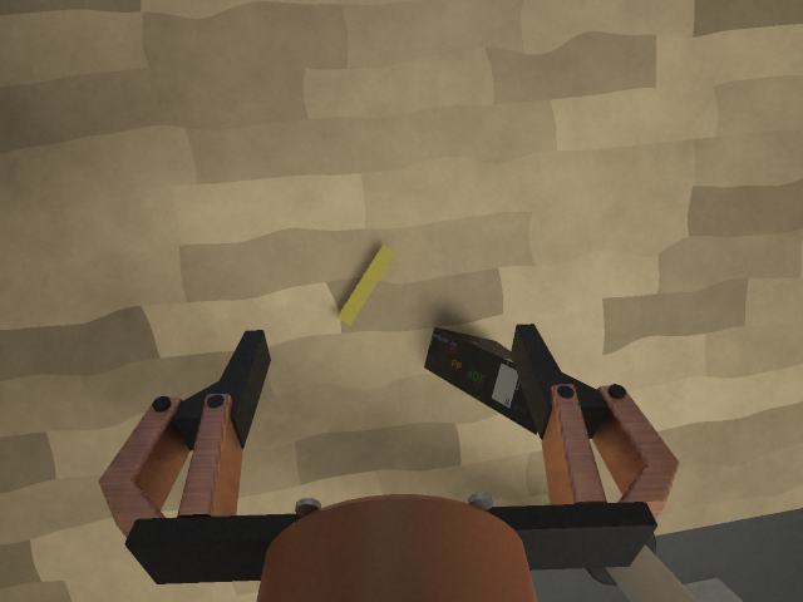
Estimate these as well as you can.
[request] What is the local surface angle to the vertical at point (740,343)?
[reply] 90°.
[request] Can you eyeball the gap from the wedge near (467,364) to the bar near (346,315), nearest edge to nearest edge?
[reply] 78mm.
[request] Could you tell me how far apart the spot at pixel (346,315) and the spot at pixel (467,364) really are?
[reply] 129mm.
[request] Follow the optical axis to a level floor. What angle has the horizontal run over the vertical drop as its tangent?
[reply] 10°.
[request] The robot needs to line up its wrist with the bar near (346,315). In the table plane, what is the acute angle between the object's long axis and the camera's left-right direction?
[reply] 57°.
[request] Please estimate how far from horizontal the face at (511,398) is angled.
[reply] 63°.
